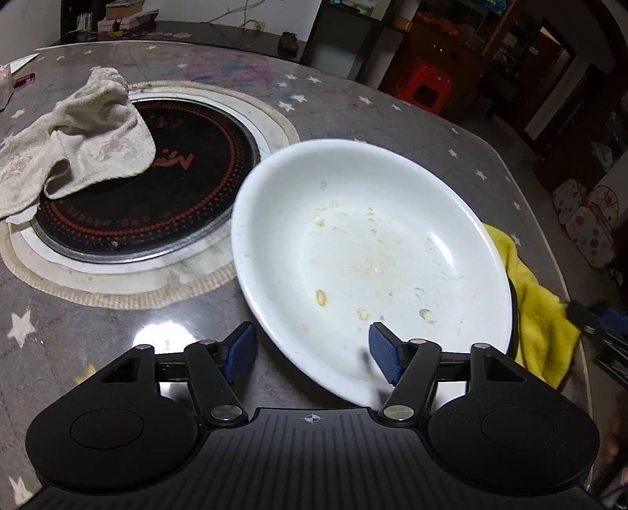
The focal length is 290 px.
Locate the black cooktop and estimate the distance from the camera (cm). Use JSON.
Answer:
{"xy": [157, 196], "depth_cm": 21.0}

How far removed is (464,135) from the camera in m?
0.505

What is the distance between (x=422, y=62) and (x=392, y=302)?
2.131 meters

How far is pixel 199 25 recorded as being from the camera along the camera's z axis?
1.517 meters

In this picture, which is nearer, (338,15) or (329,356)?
(329,356)

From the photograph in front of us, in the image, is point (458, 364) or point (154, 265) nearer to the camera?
point (458, 364)

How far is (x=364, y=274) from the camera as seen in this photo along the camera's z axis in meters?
0.200

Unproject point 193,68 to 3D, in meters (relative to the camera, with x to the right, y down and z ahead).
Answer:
(-0.178, -0.283, 0.345)

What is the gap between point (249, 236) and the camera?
0.511ft

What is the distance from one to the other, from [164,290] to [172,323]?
0.078ft

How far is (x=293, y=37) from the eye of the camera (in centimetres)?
146.9

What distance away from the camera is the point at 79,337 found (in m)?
0.134

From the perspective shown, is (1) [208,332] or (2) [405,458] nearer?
(2) [405,458]

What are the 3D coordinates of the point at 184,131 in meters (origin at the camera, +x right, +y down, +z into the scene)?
(-0.132, -0.131, 0.263)

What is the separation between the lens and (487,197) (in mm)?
377

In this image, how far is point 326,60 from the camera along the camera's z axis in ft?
5.838

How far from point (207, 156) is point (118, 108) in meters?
0.123

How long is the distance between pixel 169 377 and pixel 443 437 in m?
0.087

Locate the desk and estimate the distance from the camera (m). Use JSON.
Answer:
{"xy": [118, 337], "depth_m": 0.144}
